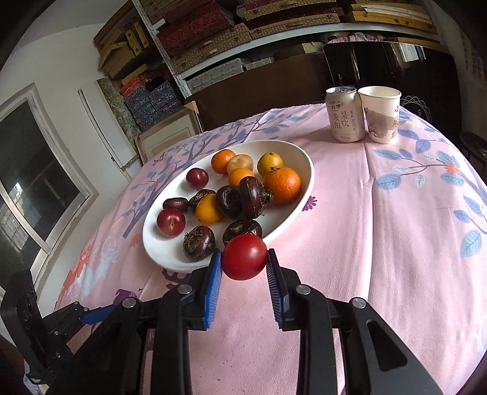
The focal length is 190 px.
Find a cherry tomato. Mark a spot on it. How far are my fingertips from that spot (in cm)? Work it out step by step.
Where the fingertips would meet: pixel (246, 258), depth ≈ 12.9 cm
Cherry tomato: pixel (244, 257), depth ≈ 11.0 cm
Ahead = object depth - fingertip depth = 11.0 - 12.9 = -1.9 cm
Right of the fingertips ≈ -0.2 cm
Down from the fingertips ≈ -0.7 cm
Straight-line distance = sqrt(ahead^2 + right^2 + down^2) = sqrt((-1.9)^2 + (-0.2)^2 + (-0.7)^2) = 2.0 cm
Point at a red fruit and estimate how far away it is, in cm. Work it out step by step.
Position in the image: (197, 177)
Edge pixels: (186, 176), (208, 181)
Size in the image = sqrt((208 - 186)^2 + (181 - 176)^2) = 23 px
Actual size ≈ 3.9 cm
Depth = focal length * actual size / size in the image = 190 * 3.9 / 23 = 32.2 cm
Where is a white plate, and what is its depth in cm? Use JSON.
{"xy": [164, 250], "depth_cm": 23.0}
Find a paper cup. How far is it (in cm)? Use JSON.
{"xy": [379, 100], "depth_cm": 18.2}
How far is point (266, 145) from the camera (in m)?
0.310
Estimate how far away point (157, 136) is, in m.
1.254
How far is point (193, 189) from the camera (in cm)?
33.1
